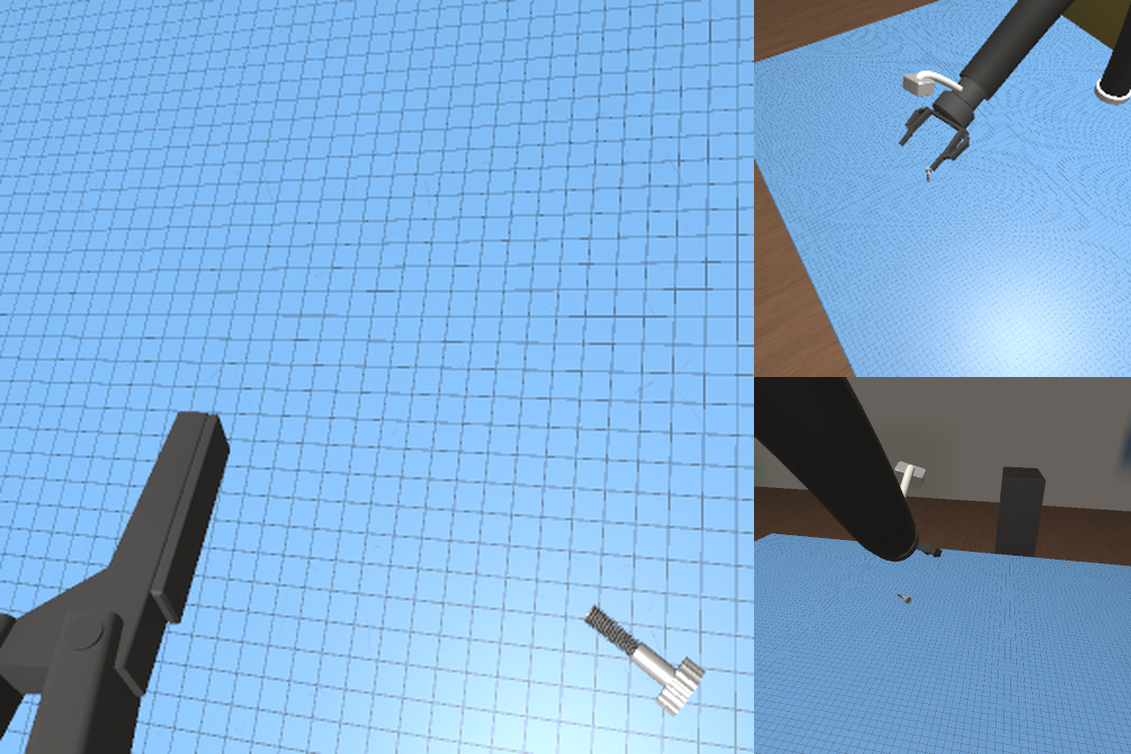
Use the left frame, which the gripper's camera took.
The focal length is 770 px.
What distance separates the bolt located at (651,663) from the camera (cm)? Answer in a sentence. The depth of the bolt located at (651,663) is 20 centimetres.
What distance separates the spot at pixel (24,35) from the camera (cm)? Answer in a sentence. The depth of the spot at pixel (24,35) is 38 centimetres.
What distance separates the spot at pixel (614,104) from the camera (cm)? Answer in a sentence. The depth of the spot at pixel (614,104) is 26 centimetres.
